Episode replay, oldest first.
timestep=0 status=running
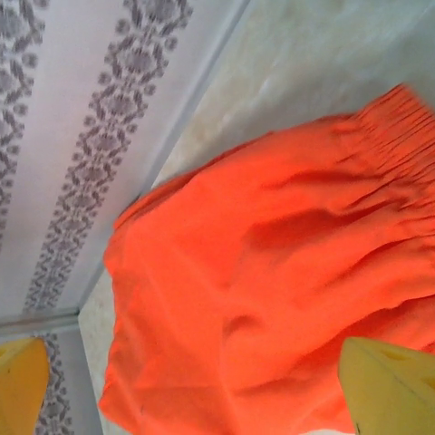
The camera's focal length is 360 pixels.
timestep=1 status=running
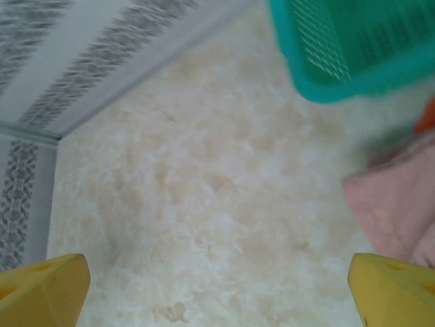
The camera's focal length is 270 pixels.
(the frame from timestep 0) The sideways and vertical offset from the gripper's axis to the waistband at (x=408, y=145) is 0.118 m to the right and 0.026 m up.
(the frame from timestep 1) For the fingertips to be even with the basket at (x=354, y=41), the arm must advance 0.240 m.
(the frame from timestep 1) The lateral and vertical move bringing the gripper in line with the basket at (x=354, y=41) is 0.144 m to the right and 0.070 m up.
